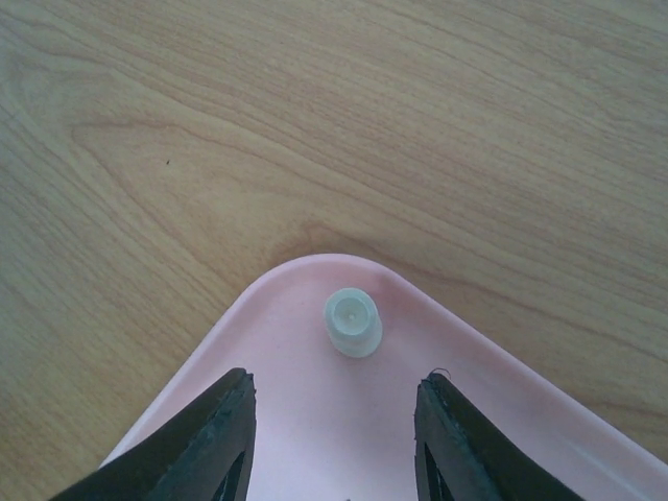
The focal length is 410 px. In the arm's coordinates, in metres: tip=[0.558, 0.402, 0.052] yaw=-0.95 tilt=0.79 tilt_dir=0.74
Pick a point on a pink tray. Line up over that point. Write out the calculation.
Pink tray: at (335, 438)
Where the gripper would land: (351, 394)
Gap right in the picture ≈ -0.005 m
Gap up in the picture ≈ -0.012 m
Picture right, in the arm's axes = (cos(yaw), sin(yaw)) = (cos(-0.95), sin(-0.95)) = (0.582, -0.813)
Picture up, in the arm's axes = (-sin(yaw), cos(yaw)) = (0.813, 0.582)
Move = gap right * picture right + gap up * picture up = -0.005 * (0.582, -0.813) + (-0.012) * (0.813, 0.582) = (-0.013, -0.003) m
Goal = tip + move = (0.558, 0.402) + (-0.013, -0.003) = (0.545, 0.399) m
Distance to move = sqrt((-0.013)^2 + (-0.003)^2) = 0.013 m
Lined up before moving (within 0.02 m)? 0.013 < 0.02, so yes
